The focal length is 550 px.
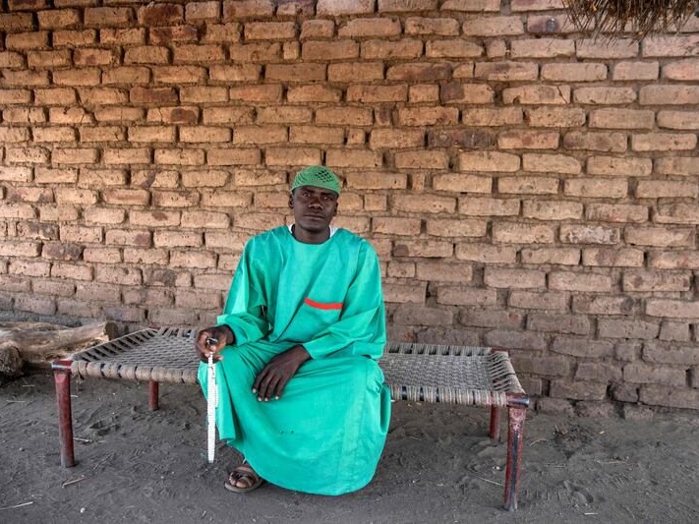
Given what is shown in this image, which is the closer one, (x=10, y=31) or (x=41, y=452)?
(x=41, y=452)

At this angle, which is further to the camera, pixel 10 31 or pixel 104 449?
pixel 10 31

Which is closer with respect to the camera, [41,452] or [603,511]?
[603,511]

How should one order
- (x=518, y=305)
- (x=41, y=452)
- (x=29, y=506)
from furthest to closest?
(x=518, y=305) > (x=41, y=452) > (x=29, y=506)

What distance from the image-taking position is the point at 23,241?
416 cm

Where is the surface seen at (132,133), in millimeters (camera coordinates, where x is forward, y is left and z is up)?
(3901, 1550, 918)

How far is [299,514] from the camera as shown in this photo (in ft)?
8.04

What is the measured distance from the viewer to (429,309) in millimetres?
3656

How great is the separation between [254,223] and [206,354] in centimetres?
149

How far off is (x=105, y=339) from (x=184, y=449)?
1.23 metres

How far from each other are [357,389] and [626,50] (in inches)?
102

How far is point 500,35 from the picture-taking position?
342 cm

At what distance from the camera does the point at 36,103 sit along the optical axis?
402 cm

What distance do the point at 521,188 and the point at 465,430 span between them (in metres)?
1.54

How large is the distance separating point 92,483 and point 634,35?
151 inches

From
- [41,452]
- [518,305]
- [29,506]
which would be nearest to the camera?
[29,506]

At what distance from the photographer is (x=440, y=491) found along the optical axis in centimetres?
268

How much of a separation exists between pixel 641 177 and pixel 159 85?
3220 mm

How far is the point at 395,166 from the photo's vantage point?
3.59 m

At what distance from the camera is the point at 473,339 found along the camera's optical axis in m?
3.64

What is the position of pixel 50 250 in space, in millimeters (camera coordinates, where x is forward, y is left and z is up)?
(4126, 2259, 89)

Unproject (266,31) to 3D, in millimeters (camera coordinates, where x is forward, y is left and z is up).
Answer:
(3641, 548, 1526)

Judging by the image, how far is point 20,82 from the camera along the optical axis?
4.03 meters
